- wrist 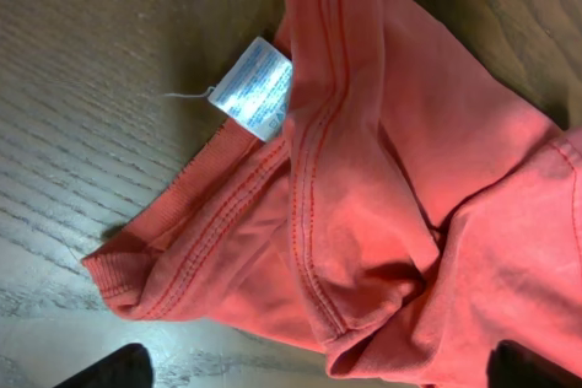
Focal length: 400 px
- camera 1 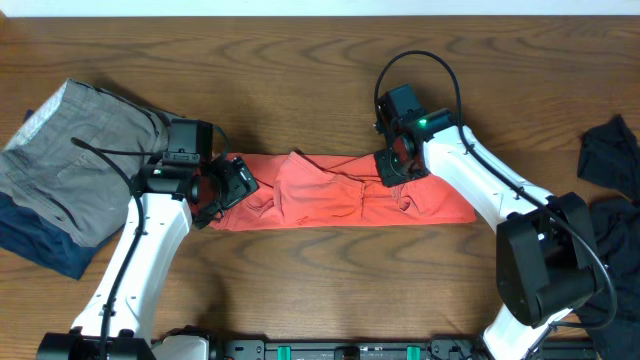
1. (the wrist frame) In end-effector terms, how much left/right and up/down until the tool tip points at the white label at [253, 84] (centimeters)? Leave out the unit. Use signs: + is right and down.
[-2.6, -5.2]
